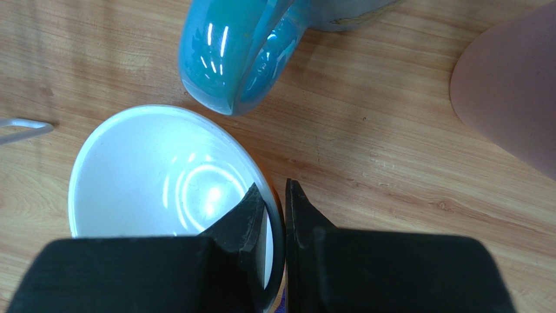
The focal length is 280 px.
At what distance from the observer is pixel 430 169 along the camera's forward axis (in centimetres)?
16.8

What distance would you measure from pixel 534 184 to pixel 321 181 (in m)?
0.124

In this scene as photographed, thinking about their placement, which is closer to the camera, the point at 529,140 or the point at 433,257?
the point at 433,257

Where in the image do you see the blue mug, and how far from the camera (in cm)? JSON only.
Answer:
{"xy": [228, 52], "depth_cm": 6.4}

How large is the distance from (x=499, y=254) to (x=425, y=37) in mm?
146

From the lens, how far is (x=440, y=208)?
17.4 cm

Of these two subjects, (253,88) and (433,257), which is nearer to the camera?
(433,257)

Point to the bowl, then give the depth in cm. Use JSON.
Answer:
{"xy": [130, 170], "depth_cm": 15.7}

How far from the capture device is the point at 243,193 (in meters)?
0.170

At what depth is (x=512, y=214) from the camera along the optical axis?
17.1cm

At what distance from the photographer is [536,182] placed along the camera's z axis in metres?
0.163

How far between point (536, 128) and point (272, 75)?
9.8 cm

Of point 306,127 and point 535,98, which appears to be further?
point 306,127

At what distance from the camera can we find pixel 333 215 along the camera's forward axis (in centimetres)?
18.4

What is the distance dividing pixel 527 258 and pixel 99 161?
0.262m

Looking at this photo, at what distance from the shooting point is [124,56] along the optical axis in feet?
0.551

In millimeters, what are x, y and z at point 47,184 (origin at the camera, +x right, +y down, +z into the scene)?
(-164, 21, 201)

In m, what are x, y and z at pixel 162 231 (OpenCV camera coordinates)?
(-0.071, 0.048, 0.176)

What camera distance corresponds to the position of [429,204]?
0.572 ft
